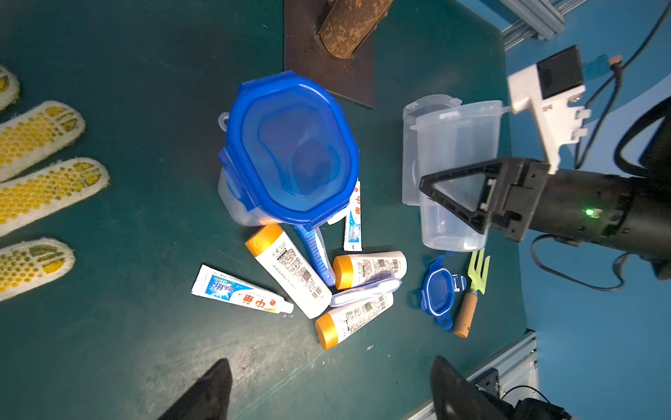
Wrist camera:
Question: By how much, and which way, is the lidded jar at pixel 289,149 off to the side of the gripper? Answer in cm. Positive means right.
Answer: -2.6

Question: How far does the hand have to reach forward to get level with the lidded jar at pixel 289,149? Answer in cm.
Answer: 9.1

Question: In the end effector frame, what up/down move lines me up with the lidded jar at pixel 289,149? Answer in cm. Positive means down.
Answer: -6.3

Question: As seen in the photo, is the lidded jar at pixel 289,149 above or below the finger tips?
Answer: above

